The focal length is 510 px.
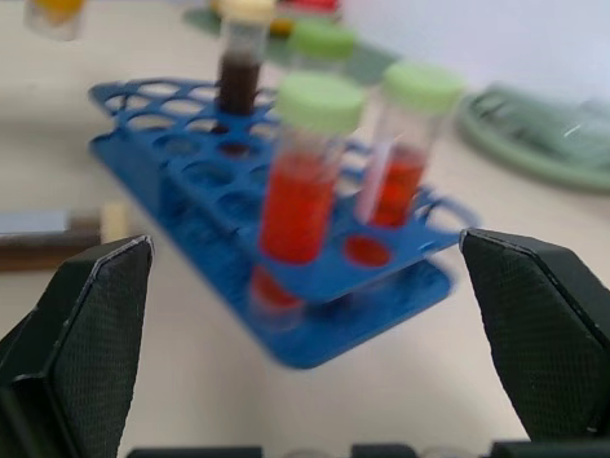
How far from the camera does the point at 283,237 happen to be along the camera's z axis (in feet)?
0.73

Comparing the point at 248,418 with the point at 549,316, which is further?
the point at 248,418

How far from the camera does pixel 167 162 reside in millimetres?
276

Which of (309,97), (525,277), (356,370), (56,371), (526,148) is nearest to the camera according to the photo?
(56,371)

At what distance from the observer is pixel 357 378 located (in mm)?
234

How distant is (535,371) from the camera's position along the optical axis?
80mm

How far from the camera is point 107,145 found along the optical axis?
36.0 centimetres

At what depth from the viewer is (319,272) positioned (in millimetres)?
226

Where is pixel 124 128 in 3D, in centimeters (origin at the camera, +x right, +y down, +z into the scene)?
(-10.8, -6.0, 30.2)

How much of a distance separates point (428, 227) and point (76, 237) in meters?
0.18

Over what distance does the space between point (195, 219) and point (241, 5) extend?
129 millimetres

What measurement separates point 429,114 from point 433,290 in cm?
10.9

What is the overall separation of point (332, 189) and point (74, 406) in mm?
160

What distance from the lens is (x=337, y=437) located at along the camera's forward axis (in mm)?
205

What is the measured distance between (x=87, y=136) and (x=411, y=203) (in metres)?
0.25

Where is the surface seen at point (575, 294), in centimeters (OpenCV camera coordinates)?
(3.7, 0.9, 7.4)

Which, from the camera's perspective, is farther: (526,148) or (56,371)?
(526,148)

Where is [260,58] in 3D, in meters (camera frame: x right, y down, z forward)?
(-0.029, -0.110, 0.333)

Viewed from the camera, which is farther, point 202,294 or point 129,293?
point 202,294

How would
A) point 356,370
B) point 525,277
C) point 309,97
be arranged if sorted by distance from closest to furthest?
1. point 525,277
2. point 309,97
3. point 356,370

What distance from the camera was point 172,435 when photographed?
7.40 inches

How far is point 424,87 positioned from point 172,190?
0.15m

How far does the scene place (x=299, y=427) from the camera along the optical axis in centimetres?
20.4
